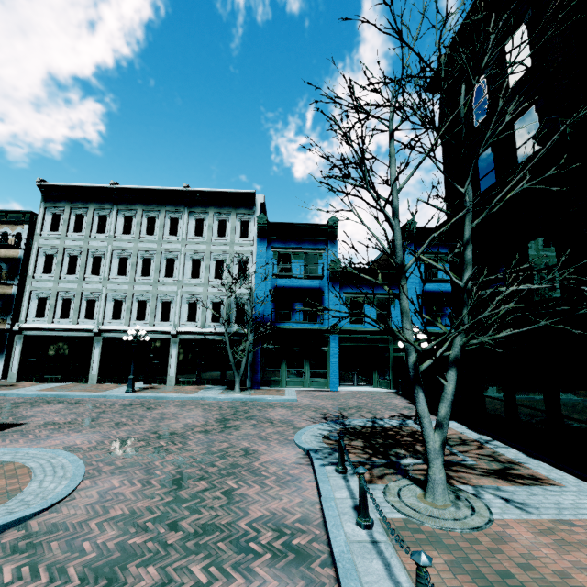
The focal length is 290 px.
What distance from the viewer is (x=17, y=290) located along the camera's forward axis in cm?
2061

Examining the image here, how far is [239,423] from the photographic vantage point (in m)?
11.1

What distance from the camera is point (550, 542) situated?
455 centimetres

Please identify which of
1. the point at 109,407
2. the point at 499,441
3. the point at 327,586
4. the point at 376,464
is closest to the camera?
the point at 327,586

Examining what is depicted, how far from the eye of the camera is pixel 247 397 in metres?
15.5

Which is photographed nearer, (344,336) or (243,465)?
(243,465)

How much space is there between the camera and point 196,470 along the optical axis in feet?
22.9

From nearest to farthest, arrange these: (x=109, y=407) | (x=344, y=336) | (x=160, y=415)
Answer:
(x=160, y=415)
(x=109, y=407)
(x=344, y=336)

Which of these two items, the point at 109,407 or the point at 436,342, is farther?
the point at 109,407

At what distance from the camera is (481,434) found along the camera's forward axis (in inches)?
412

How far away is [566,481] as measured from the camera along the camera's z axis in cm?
660

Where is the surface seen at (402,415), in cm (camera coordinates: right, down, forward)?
(479, 539, 1292)

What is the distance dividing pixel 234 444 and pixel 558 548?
24.0 ft

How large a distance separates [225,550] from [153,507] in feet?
6.24

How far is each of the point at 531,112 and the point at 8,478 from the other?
16.5 meters

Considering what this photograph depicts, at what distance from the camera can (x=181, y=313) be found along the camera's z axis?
65.2 feet

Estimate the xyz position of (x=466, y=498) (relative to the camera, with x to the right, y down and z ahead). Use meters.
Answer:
(3.37, 3.99, 5.71)

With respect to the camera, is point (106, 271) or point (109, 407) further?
point (106, 271)

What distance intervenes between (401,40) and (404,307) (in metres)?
5.60

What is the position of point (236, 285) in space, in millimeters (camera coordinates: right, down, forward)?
(-3677, -500, 18828)

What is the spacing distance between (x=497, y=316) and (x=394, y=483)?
4.05 m

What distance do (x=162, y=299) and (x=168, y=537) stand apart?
17145 mm

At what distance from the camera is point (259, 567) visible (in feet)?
13.3
